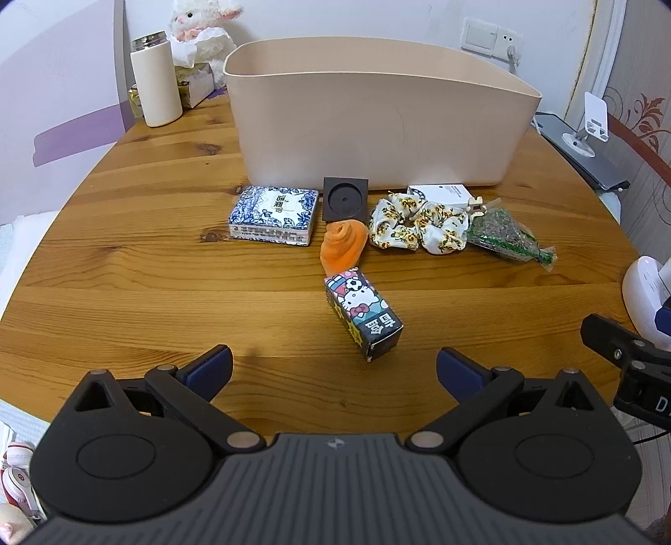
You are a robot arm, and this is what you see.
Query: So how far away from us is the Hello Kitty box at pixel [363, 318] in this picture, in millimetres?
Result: 168 millimetres or so.
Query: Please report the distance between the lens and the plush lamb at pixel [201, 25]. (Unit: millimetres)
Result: It's about 401 millimetres away.
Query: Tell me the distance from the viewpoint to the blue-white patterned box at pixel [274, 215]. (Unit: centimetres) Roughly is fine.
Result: About 22 centimetres from the camera.
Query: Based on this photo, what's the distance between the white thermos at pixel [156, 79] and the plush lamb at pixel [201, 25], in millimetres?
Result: Around 192 millimetres.
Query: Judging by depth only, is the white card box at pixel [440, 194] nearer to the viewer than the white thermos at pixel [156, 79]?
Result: Yes
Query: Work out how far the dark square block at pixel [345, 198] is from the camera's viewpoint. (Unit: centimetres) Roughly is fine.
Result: Maybe 22 centimetres.
